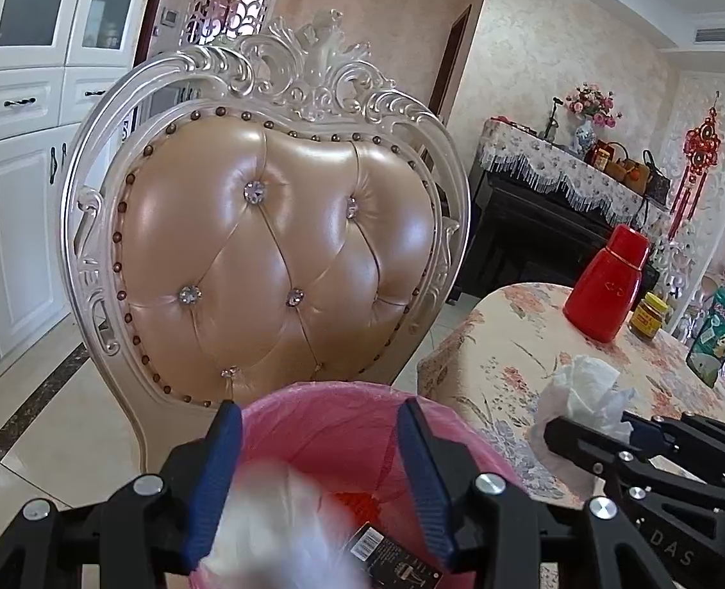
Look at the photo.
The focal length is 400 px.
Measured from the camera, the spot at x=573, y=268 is 95.1 inches away.
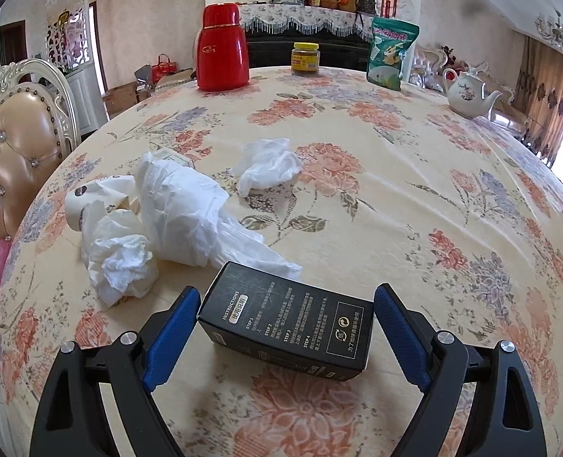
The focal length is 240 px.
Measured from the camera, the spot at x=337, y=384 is 4.6 inches away.
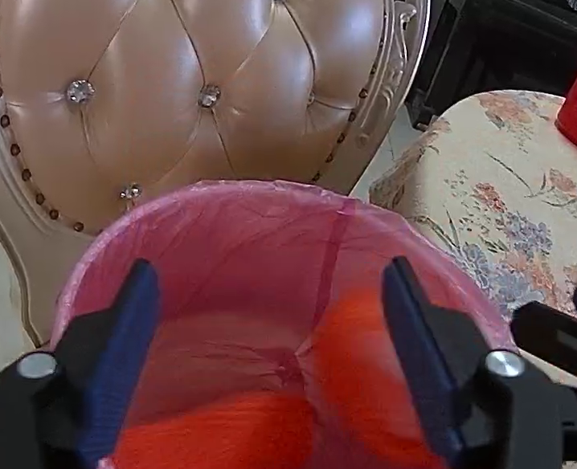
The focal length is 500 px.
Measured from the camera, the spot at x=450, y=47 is 88.3 inches away.
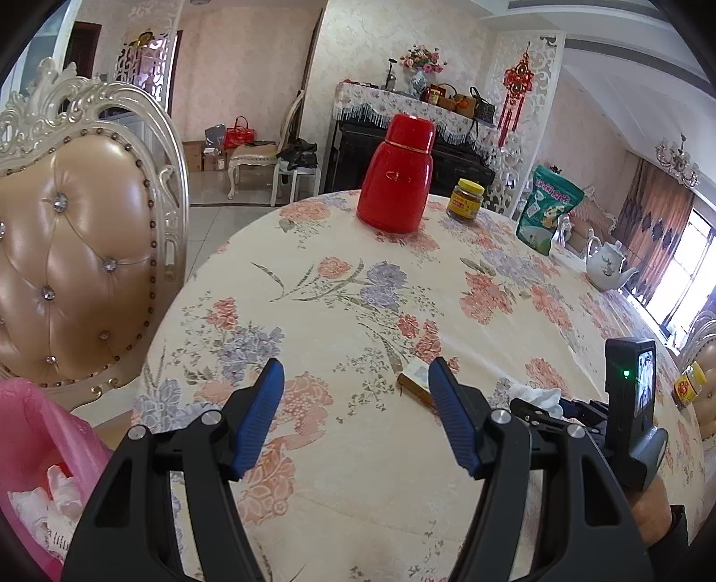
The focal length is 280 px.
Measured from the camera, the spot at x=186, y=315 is 10.6 inches away.
